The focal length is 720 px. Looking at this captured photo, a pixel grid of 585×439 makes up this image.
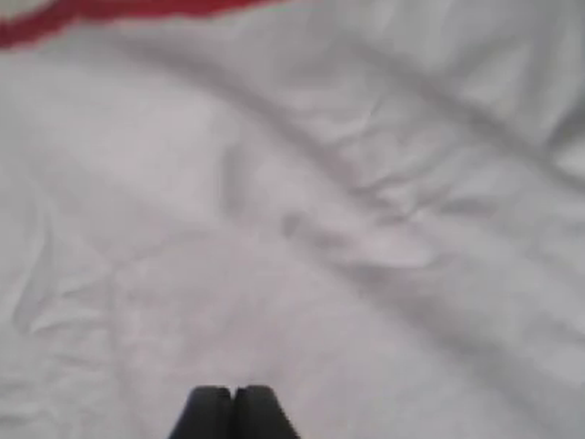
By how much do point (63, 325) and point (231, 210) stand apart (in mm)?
73

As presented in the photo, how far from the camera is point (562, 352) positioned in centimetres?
24.5

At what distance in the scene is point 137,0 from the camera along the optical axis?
0.902ft

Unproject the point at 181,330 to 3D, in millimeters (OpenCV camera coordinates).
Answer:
(-38, 39, 246)

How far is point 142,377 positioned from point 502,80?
164 mm

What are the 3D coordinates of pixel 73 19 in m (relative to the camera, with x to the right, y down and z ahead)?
(-0.084, -0.077, 0.272)

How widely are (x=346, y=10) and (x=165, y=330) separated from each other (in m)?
0.14

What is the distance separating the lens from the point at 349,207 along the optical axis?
0.835 feet

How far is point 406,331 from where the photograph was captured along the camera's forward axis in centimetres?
24.5

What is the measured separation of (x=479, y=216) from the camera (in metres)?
0.25

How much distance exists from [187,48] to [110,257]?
8.4 centimetres

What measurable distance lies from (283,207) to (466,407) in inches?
3.52

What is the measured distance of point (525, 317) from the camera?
0.25 m

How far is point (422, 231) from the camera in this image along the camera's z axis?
25.3cm

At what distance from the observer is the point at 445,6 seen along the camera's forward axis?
272 millimetres

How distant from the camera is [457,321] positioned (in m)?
0.25

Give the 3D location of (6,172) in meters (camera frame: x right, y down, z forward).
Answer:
(-0.107, -0.018, 0.261)

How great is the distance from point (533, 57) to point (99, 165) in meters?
0.16
